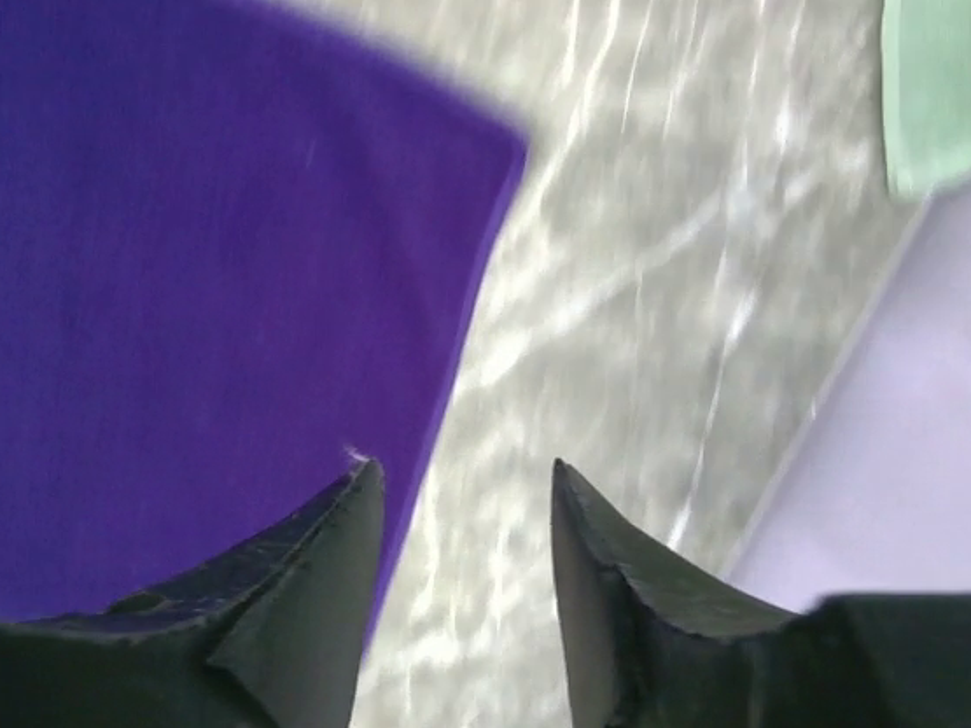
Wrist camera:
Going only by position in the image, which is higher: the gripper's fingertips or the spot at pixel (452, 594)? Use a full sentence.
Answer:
In the image, the gripper's fingertips appear higher than the spot at pixel (452, 594).
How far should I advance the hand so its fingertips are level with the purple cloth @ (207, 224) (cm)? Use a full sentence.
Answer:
Depth-wise, along the approach, the purple cloth @ (207, 224) lies in front of the fingers by 13.4 centimetres.
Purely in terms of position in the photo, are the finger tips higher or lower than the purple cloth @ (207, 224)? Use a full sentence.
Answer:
The finger tips are lower in the photo.
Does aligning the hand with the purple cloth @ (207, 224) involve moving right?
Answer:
no
